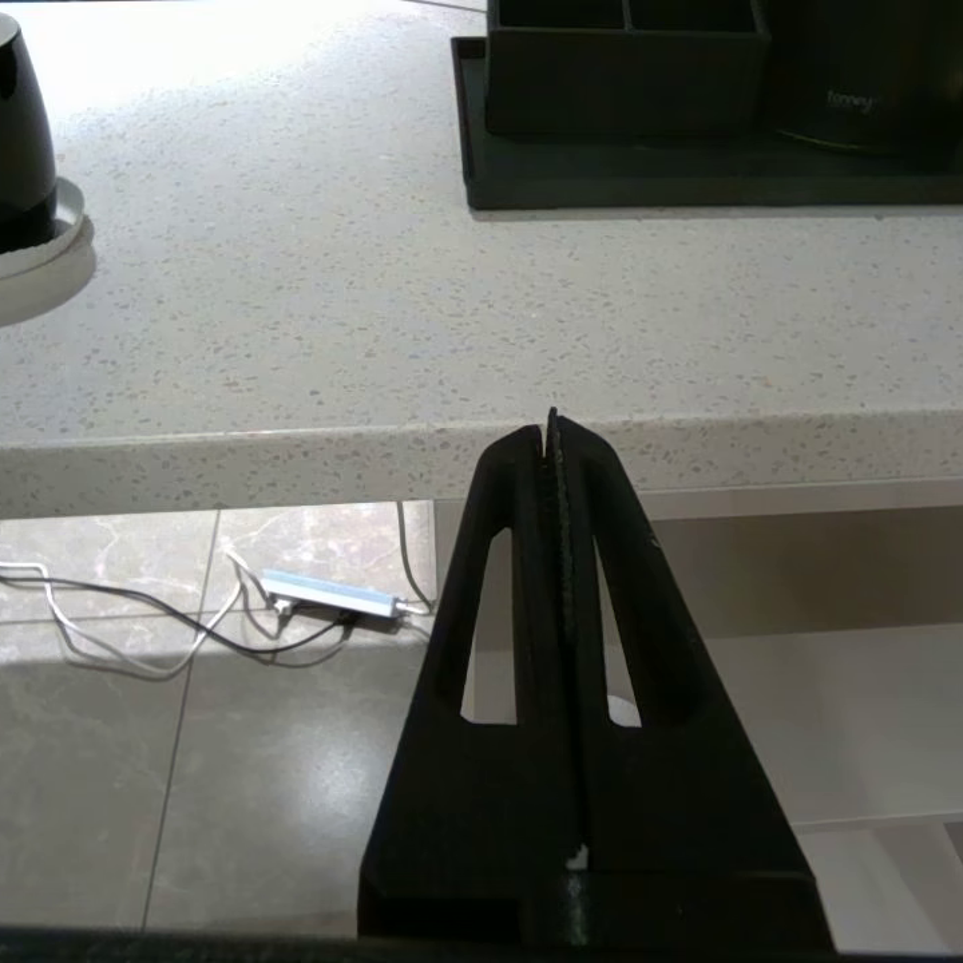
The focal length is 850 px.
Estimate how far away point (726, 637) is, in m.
0.675
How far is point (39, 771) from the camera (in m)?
1.101
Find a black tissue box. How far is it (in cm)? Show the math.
Pixel: (611, 68)
Endpoints: (488, 68), (763, 68)
Span in pixels = 763 - 488 = 275 px
Real span ~ 15.8 cm
Depth = focal length * real span / span in pixels = 850 * 15.8 / 275 = 48.8 cm
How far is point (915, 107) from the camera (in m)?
0.484
